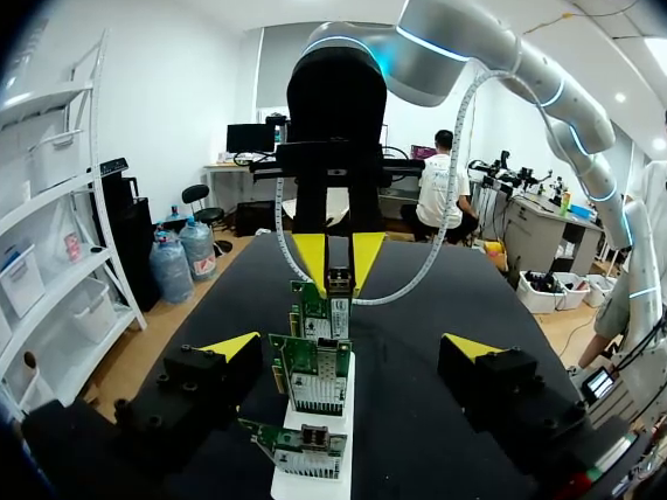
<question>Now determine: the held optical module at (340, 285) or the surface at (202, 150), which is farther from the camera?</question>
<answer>My answer is the surface at (202, 150).</answer>
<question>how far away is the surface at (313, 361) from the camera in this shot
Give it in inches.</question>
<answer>Somewhere near 7.3 inches.</answer>
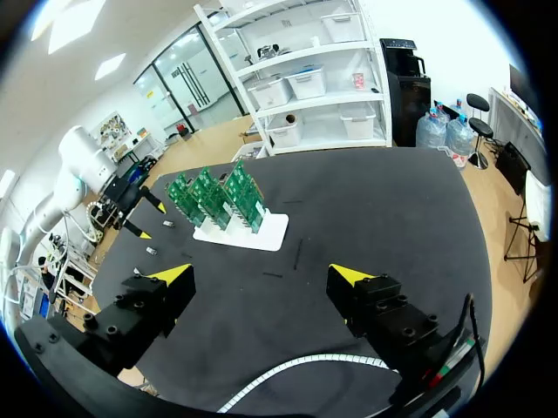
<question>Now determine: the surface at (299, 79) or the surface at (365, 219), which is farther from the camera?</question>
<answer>My answer is the surface at (299, 79).</answer>
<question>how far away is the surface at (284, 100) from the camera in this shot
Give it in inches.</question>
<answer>Somewhere near 51.3 inches.</answer>
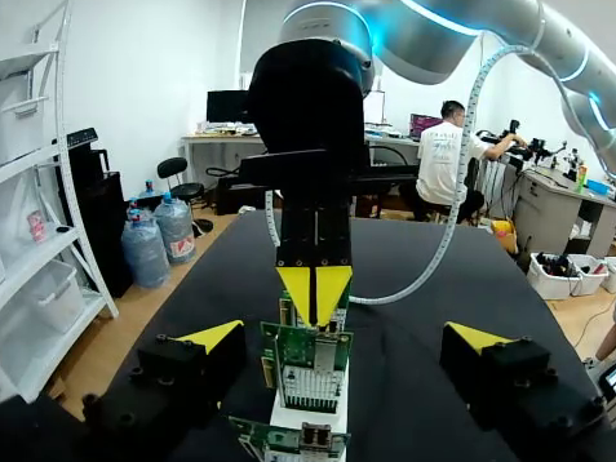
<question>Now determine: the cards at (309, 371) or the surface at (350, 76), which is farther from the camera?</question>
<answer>My answer is the cards at (309, 371).</answer>
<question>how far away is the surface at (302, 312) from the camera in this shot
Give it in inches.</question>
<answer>Somewhere near 6.1 inches.</answer>
